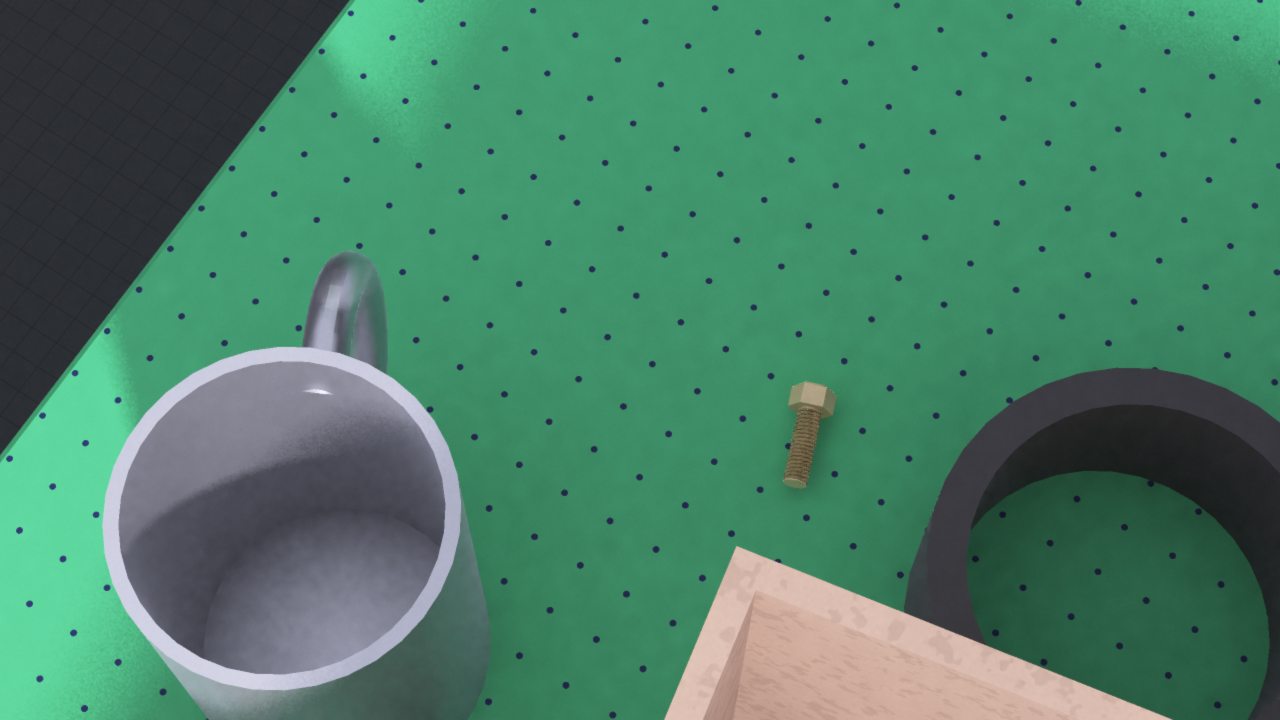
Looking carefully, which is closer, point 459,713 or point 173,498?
point 173,498

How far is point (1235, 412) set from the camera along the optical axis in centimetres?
54.4

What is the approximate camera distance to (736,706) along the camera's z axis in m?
0.424

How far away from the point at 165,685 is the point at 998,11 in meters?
0.265

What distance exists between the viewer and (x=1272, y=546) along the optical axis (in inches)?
22.16

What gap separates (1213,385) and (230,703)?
0.223 metres

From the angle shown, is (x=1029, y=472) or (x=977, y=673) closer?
(x=977, y=673)

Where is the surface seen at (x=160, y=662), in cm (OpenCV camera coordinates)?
(-11.0, 7.0, 57.3)

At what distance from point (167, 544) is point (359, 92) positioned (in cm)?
15.0

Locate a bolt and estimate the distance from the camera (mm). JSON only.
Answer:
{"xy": [806, 428], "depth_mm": 586}

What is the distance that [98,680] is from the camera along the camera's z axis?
0.572 meters

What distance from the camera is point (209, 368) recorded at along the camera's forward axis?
0.487 m

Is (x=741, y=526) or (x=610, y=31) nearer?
(x=741, y=526)

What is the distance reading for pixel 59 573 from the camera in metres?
0.580

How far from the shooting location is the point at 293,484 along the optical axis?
1.832 ft

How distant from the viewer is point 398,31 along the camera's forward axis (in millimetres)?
629

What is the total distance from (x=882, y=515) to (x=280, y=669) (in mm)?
144

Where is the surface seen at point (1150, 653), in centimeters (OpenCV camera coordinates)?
(11.8, 6.8, 57.4)
